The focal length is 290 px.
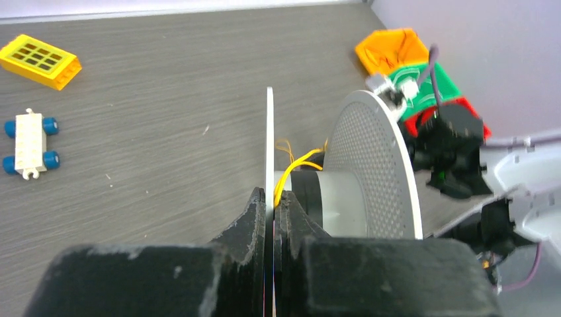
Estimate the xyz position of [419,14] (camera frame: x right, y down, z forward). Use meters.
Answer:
(0.417, -0.435, 0.851)

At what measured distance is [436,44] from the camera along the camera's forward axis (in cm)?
83.4

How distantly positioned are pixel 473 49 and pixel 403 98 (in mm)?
570

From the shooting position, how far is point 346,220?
185mm

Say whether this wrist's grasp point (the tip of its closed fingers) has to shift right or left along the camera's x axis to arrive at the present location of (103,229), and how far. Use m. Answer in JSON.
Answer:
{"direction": "left", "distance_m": 0.267}

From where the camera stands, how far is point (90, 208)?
0.440m

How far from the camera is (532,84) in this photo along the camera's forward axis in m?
0.673

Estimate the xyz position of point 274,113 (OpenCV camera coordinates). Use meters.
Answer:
(-0.012, -0.099, 0.625)

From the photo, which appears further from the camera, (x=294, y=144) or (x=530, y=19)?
(x=530, y=19)

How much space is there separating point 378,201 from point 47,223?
478 millimetres

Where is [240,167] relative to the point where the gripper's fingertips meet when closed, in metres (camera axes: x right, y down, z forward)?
(-0.073, -0.003, 0.395)

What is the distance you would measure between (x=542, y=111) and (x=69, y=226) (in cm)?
99.1

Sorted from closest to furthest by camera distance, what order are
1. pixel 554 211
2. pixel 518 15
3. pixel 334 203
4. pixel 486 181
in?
pixel 334 203
pixel 486 181
pixel 554 211
pixel 518 15

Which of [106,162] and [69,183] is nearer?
[69,183]

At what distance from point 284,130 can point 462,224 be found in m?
0.430

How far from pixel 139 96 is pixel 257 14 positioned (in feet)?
1.291

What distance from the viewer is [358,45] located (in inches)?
30.00

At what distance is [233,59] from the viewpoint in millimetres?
661

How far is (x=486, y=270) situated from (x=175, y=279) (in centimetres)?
76.0

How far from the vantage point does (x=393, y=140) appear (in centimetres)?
14.3

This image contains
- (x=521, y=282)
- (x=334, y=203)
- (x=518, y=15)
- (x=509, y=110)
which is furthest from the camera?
(x=509, y=110)

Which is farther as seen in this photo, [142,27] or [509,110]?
[509,110]

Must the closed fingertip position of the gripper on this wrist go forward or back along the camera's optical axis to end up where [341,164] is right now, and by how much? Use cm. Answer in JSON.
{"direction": "forward", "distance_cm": 6.5}

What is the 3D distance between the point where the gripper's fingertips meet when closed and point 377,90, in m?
0.285

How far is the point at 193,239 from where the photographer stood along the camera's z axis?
18.27 inches

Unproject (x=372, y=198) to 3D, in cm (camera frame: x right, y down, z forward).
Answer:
(5.3, 2.3, 16.4)

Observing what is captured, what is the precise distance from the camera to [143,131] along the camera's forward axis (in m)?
0.521
